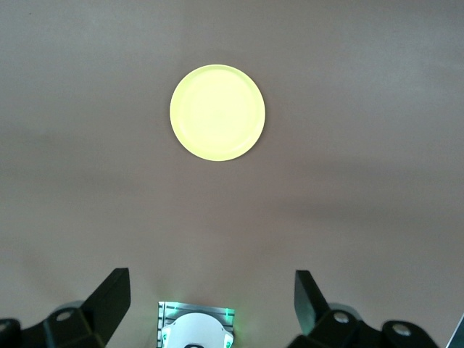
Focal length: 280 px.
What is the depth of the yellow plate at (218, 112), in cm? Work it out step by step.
True span ~ 18.7 cm
Edges: (217, 64), (217, 160)
Span in the image = 160 - 64 = 96 px
Depth = focal length * true span / span in the image = 280 * 18.7 / 96 = 54.5 cm
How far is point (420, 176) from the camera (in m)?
0.60
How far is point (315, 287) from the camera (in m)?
0.13
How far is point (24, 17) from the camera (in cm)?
51.5
